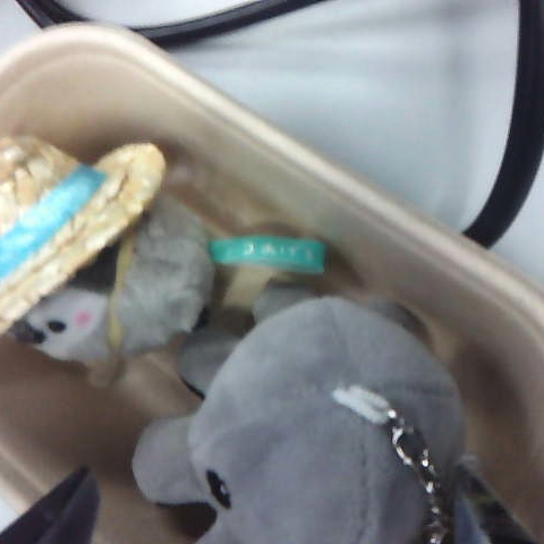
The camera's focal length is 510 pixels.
(1) how far to strafe and how far to raise or lower to aim at the off-white paper lunch box @ (541,341)
Options: left: 54 millimetres and up: 14 millimetres | right: 54 millimetres and up: 14 millimetres
Solution: right: 54 millimetres and up: 14 millimetres
(2) how far to strafe and how far to raise or lower to aim at the light-grey fluffy octopus @ (314,431)
(Unit: millimeters)
Solution: right: 8 millimetres and up: 8 millimetres
(3) how far to strafe and how far to raise or lower to aim at the straw-hatted plush @ (43,251)
Options: right: 51 millimetres and up: 27 millimetres | left: 51 millimetres and up: 27 millimetres | right: 51 millimetres and down: 27 millimetres | left: 51 millimetres and down: 27 millimetres
Solution: left: 51 millimetres and up: 27 millimetres
(4) The off-white paper lunch box @ (541,341): still ahead of the fingertips after they advance 10 millimetres in the direction they face?
Options: Yes | No
Solution: Yes
(5) How much more must the gripper move forward for its fingers to be level with the straw-hatted plush @ (43,251)?
Options: 20 millimetres | 34 millimetres
Solution: 34 millimetres
